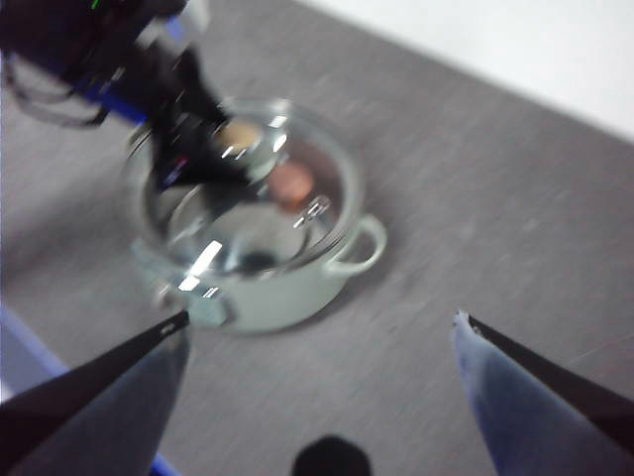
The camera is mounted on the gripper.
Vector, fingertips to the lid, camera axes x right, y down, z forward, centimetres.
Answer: (-6.3, -3.9, 39.9)
